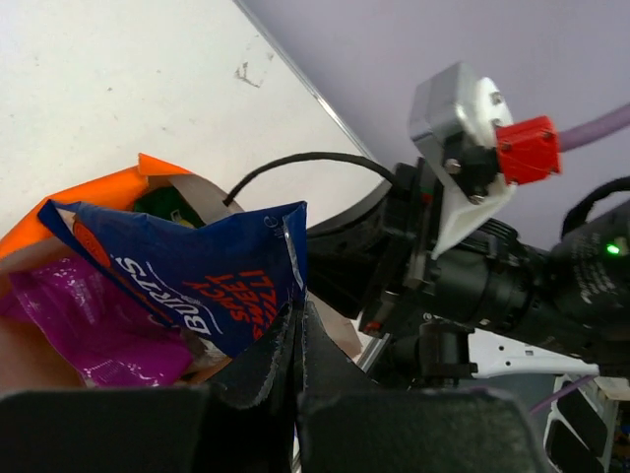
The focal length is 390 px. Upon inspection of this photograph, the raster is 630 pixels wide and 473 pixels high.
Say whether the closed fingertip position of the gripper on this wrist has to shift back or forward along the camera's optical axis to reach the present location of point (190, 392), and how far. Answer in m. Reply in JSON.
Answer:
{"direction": "back", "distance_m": 0.115}

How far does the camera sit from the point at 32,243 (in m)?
0.23

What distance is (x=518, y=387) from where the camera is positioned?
688mm

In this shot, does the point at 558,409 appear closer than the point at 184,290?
No

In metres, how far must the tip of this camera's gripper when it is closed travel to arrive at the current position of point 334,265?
0.09

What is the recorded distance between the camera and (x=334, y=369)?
0.08 m

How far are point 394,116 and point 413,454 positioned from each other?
716 millimetres

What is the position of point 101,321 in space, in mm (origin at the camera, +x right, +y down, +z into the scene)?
(-162, 61, 281)

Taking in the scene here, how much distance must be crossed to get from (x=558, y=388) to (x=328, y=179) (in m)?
0.62

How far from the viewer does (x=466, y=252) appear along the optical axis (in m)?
0.21

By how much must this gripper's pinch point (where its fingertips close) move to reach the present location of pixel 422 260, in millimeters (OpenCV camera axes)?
(57, -14, 36)

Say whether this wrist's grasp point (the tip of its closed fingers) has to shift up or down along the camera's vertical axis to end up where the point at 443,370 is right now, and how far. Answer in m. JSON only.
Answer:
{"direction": "down", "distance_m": 0.138}

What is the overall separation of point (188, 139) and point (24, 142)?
189mm

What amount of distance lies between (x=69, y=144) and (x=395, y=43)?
1.607ft

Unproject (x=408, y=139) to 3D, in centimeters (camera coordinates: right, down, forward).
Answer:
(16.0, -18.4, 70.6)

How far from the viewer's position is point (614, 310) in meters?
0.16

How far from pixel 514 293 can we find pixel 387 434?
20.1 centimetres

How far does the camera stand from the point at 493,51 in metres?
0.54

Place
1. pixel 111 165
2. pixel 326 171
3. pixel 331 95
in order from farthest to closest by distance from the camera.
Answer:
pixel 331 95, pixel 326 171, pixel 111 165

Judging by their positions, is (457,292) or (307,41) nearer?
(457,292)

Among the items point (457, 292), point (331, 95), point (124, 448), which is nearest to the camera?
point (124, 448)

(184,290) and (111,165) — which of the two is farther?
(111,165)

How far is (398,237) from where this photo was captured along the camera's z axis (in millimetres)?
187

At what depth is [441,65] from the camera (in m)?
0.59

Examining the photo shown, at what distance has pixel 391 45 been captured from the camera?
0.61 m

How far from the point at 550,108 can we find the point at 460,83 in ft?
1.62

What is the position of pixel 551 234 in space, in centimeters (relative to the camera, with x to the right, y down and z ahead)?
(40.2, -1.0, 66.4)
